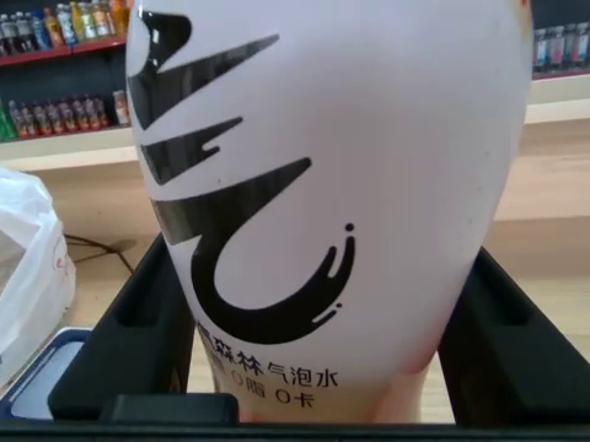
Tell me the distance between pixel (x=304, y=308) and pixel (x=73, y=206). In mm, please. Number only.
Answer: 722
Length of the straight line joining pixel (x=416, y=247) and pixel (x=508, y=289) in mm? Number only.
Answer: 35
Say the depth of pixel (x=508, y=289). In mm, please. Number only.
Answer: 88
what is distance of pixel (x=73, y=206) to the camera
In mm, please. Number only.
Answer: 677
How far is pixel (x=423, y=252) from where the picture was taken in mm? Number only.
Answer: 68
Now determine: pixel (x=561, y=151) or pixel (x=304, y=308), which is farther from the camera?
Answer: pixel (x=561, y=151)
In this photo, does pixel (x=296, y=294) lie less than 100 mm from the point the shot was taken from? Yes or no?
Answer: Yes
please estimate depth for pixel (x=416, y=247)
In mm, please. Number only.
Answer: 66
